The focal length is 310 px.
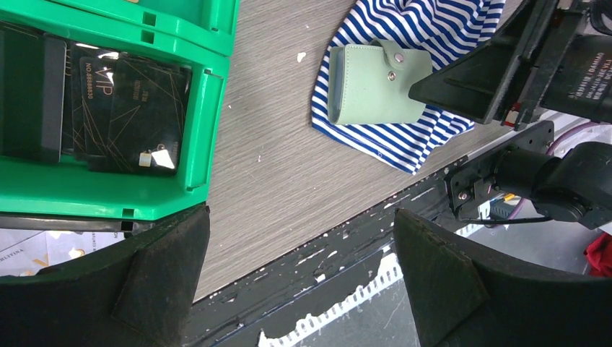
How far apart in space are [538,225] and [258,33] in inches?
21.38

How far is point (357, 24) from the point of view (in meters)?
0.300

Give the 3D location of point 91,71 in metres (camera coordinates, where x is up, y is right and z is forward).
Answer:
(0.076, -0.155, 0.224)

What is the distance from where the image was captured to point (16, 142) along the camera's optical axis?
0.725 ft

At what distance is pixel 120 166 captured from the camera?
0.248 m

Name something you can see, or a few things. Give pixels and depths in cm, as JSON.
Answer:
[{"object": "desk", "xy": [274, 144], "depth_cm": 31.2}, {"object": "green bin", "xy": [209, 108], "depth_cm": 24.3}]

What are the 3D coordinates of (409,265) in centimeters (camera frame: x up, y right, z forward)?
(-3.6, 4.2, 12.5)

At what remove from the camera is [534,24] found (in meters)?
0.210

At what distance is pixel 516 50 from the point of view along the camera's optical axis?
0.218m

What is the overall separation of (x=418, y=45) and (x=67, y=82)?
32.0 cm

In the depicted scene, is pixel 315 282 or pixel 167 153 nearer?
pixel 167 153

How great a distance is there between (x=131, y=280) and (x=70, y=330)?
2.1 centimetres

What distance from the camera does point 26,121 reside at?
22.0 centimetres

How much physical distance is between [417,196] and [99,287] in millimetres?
386

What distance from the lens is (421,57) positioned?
1.022 feet

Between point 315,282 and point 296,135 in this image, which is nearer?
point 296,135

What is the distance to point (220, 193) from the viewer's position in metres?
0.305
